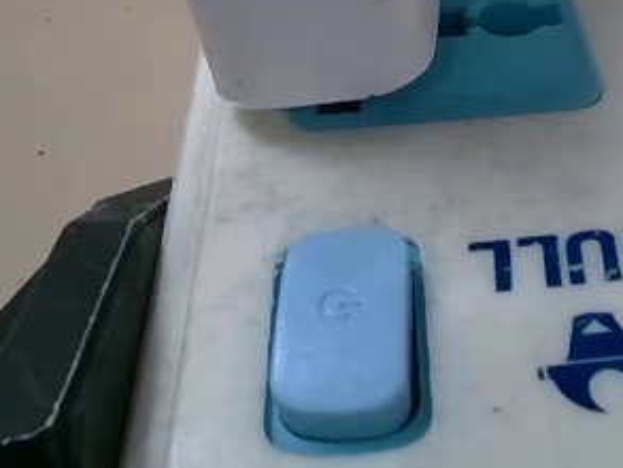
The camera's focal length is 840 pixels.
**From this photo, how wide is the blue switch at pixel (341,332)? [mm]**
13 mm

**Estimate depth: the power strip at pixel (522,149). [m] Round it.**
0.08 m

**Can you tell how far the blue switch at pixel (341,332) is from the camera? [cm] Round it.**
7 cm

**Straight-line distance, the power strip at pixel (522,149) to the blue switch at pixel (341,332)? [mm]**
25 mm

